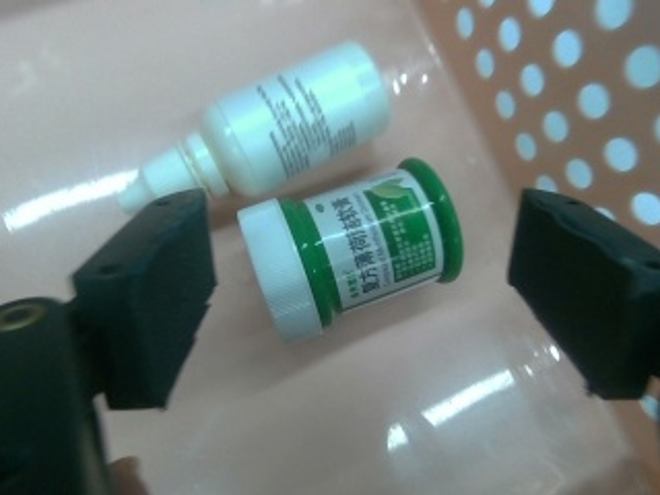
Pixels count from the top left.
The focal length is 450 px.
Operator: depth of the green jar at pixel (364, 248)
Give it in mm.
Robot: 118
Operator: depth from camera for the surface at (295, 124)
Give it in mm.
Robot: 127
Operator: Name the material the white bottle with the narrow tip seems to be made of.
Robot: White plastic
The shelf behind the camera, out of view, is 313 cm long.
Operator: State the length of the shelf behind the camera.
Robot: The shelf is 313 cm long.
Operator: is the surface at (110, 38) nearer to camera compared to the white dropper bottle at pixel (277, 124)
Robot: No
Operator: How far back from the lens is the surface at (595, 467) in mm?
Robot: 152
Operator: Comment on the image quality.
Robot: The image is somewhat soft and grainy, with bright glare on the shiny surface.
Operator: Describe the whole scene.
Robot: A white bottle with a narrow tip and a small green jar with a white lid lie on their sides on a glossy pinkish surface. Black gripper fingers reach in from the left and right. An orange-brown area with rows of pale round holes or dots fills the upper right corner.
